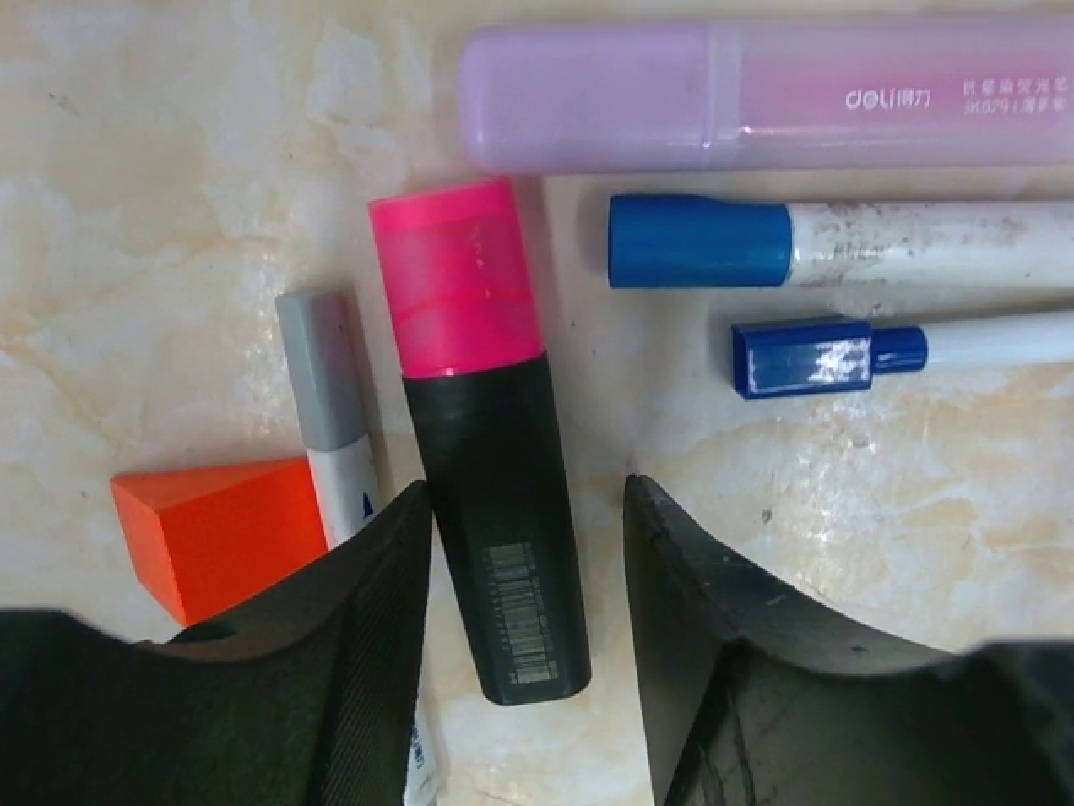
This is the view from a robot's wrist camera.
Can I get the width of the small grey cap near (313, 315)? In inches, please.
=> 0.5
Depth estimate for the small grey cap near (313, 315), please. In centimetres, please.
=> 13.6
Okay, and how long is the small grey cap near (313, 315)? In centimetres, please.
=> 3.1
